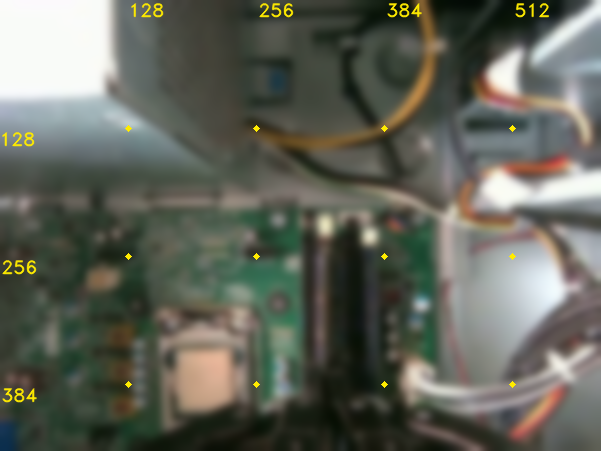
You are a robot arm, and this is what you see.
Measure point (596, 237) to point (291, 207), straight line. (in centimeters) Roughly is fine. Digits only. 14
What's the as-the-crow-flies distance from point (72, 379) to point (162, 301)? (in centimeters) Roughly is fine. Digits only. 6
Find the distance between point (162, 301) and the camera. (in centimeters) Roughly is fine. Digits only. 20
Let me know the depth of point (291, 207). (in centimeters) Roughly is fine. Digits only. 20
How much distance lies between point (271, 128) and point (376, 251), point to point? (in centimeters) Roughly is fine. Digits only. 8
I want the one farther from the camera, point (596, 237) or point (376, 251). point (376, 251)
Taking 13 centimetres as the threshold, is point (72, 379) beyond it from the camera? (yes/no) Yes.
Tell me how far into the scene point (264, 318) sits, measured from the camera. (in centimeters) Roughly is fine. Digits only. 19
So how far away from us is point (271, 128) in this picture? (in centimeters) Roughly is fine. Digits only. 18
